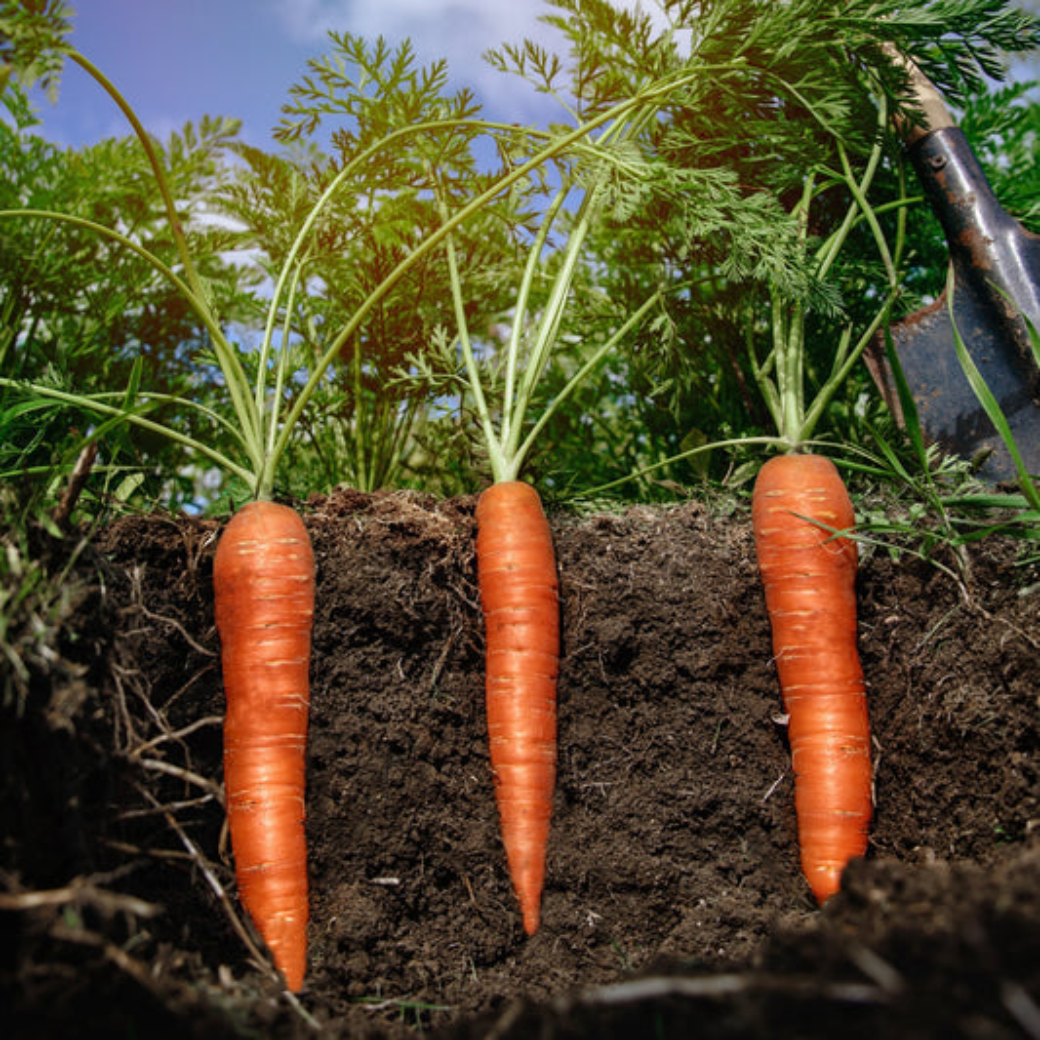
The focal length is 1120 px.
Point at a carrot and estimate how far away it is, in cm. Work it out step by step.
Location: (268, 717)
Endpoints: (260, 502), (291, 986)
Size in pixels = sqrt((291 - 260)**2 + (986 - 502)**2) = 485 px
Real size ~ 18.5 cm
Depth = focal length * real size / size in pixels = 1120 * 18.5 / 485 = 42.7 cm
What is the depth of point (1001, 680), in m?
0.421
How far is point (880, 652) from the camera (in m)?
0.451
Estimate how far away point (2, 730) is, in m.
0.339
